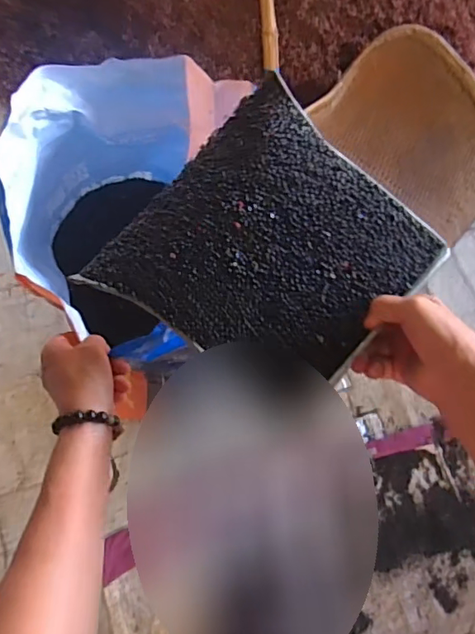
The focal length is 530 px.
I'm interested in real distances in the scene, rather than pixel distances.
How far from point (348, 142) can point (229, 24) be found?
0.457 metres

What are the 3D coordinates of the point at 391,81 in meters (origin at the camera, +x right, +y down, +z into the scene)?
(0.421, -0.644, 1.430)

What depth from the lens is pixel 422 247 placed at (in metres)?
0.445

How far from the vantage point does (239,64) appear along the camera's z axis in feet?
4.777

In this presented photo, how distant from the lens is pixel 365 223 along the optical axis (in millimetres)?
444

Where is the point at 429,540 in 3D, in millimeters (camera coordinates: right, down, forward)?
(446, 519, 1240)

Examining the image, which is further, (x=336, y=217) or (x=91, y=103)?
(x=91, y=103)

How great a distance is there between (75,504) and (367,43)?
4.868ft

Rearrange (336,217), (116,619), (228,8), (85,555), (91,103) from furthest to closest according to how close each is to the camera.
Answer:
(228,8) → (116,619) → (91,103) → (336,217) → (85,555)

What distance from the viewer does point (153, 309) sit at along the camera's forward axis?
1.442 feet

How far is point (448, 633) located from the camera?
1172 mm

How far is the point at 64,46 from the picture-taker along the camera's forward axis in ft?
4.827

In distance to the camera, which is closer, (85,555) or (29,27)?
(85,555)

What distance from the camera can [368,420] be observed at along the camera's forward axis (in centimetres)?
131.7

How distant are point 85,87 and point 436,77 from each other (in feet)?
3.624

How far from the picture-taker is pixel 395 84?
1434 millimetres

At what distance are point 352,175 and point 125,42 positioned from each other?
1.221m

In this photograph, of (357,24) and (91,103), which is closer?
(91,103)

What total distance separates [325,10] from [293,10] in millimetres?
84

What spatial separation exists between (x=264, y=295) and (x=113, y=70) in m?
0.394

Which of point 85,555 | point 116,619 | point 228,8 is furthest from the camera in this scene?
point 228,8

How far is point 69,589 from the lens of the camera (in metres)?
0.375

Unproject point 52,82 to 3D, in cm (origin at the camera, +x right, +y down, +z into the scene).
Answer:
(-22.3, -28.2, 62.5)
